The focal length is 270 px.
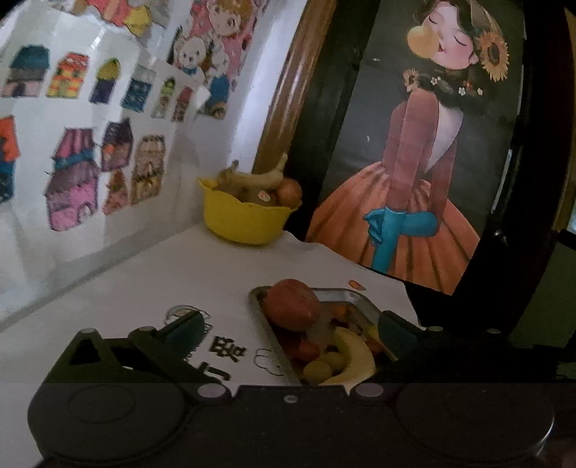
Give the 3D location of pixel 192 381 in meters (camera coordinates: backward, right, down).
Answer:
(-0.062, -0.026, 0.036)

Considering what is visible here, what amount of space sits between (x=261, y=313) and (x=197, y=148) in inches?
13.81

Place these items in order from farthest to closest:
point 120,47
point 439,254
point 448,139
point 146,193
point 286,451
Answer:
point 439,254 → point 448,139 → point 146,193 → point 120,47 → point 286,451

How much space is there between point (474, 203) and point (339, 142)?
518 mm

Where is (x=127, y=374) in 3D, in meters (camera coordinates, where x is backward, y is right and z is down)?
(-0.060, -0.046, 0.036)

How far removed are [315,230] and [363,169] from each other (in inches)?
10.17

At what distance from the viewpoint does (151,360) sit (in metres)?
0.07

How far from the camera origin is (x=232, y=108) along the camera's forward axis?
1.808 ft

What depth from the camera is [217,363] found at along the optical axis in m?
0.25

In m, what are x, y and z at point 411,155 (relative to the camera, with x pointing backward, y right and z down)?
(-0.770, 0.389, -0.298)

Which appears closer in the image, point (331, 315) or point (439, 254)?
point (331, 315)

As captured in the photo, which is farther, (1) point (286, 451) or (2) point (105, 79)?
(2) point (105, 79)

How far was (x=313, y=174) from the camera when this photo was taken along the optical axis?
33.39 inches

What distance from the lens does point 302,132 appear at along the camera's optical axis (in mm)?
811

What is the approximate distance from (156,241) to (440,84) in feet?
3.08

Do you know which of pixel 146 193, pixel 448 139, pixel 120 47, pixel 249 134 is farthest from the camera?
pixel 448 139

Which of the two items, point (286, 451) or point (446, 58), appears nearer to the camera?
point (286, 451)

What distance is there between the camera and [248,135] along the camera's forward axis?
24.89 inches

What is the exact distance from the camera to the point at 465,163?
0.74 metres

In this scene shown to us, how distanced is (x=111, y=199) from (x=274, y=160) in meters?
0.42

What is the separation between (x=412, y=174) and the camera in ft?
2.58

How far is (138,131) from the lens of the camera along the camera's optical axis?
0.982ft

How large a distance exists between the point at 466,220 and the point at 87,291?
3.372 feet
